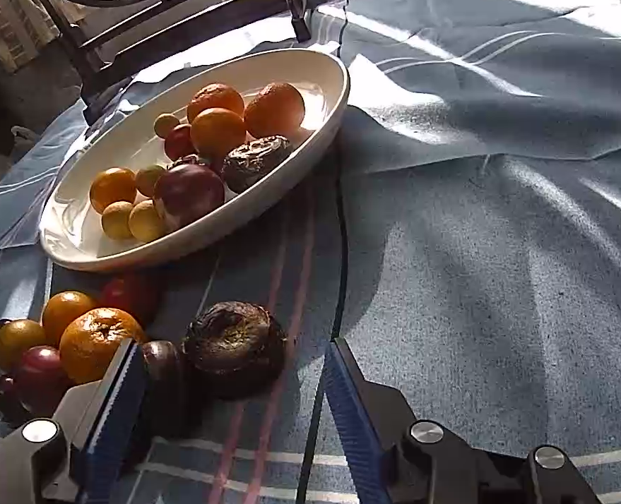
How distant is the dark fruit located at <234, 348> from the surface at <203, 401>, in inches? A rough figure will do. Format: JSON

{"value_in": 1}

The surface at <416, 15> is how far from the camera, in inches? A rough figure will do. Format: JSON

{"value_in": 16}

